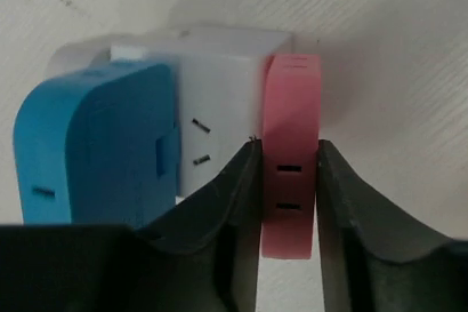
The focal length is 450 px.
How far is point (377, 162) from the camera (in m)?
0.217
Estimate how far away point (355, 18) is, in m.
0.203
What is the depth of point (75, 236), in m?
0.035
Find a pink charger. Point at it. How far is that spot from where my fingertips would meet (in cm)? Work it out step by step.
Where the fingertips would meet: at (289, 151), depth ≈ 14.9 cm
Pink charger: at (290, 133), depth ≈ 13.3 cm
Forward = object depth − fingertip depth = 13.3 − 14.9 = -1.6 cm
Right of the fingertips ≈ 0.1 cm
Down from the fingertips ≈ -0.7 cm
Straight-line distance = √(forward² + right² + down²) = √((-1.6)² + 0.1² + (-0.7)²) = 1.7 cm
